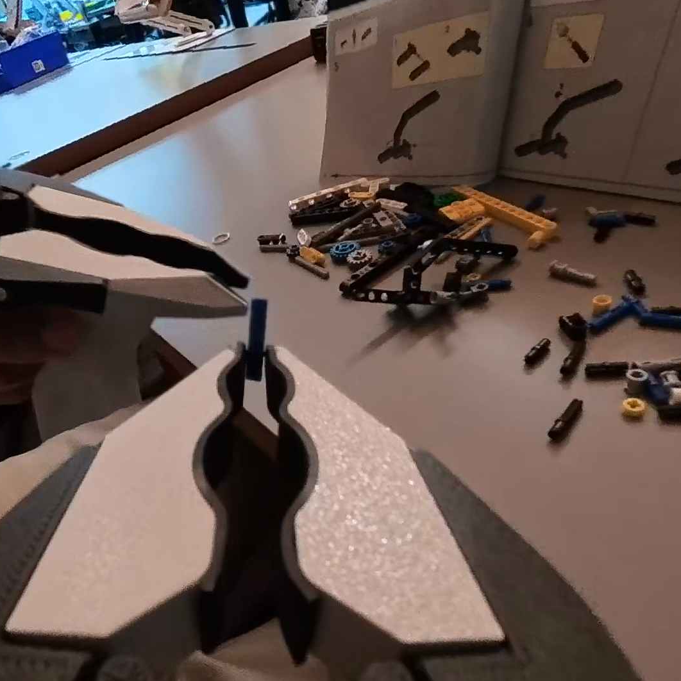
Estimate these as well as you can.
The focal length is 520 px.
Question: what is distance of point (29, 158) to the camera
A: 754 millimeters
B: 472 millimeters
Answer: A

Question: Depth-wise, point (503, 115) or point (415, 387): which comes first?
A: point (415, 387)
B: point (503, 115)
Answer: A

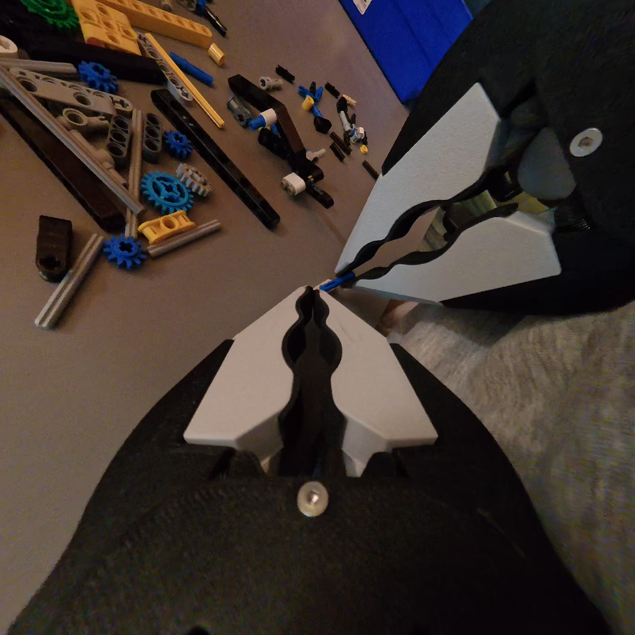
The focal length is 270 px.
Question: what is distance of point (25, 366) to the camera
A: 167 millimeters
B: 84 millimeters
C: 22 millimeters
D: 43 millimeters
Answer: B

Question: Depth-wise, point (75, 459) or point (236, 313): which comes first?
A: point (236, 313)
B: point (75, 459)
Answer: B

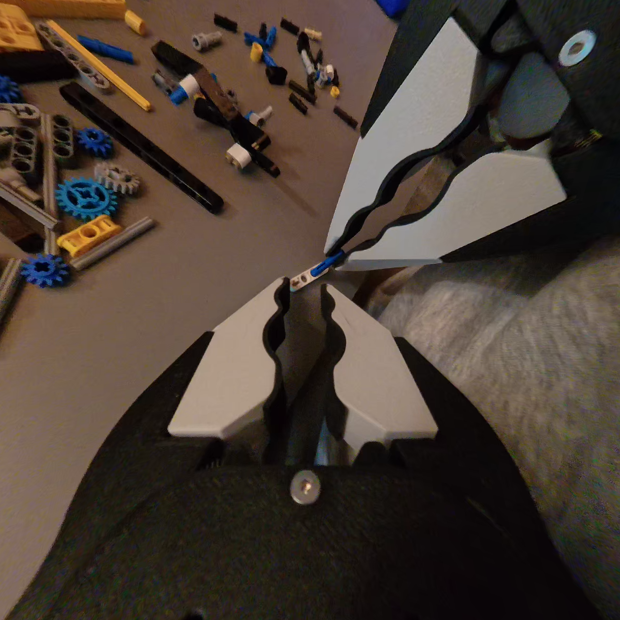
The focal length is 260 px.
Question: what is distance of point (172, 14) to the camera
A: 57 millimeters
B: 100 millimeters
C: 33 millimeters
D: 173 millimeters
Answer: D

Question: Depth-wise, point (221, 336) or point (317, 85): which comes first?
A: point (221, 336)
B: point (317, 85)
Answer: A

